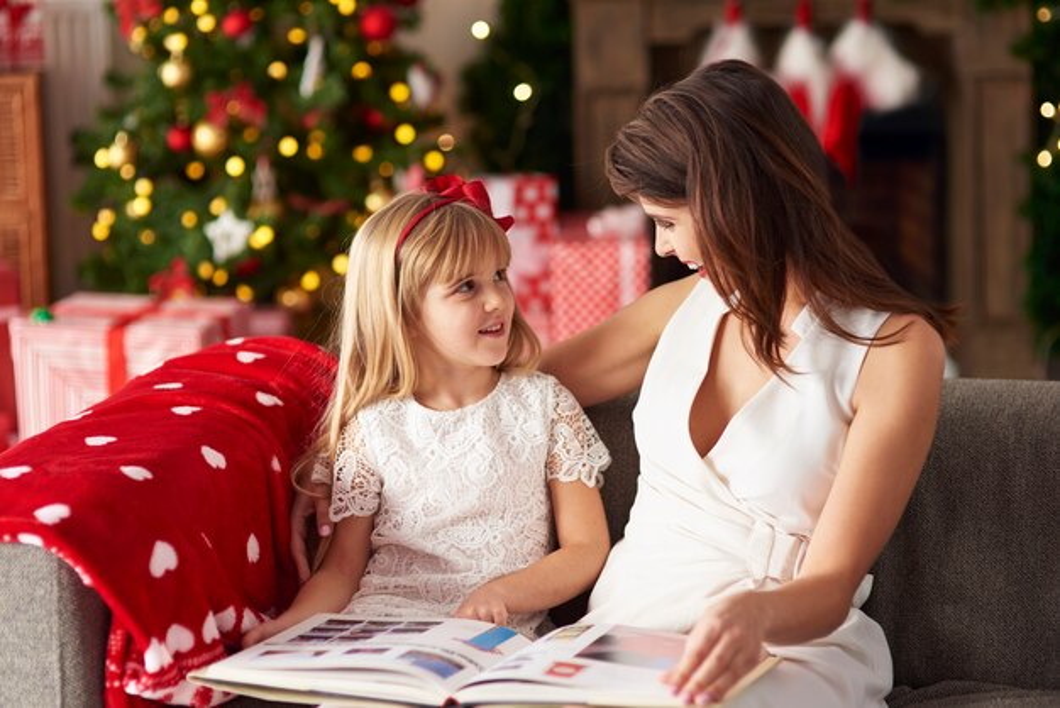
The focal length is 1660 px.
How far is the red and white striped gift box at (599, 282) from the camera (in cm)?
455.5
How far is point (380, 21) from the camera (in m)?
4.55
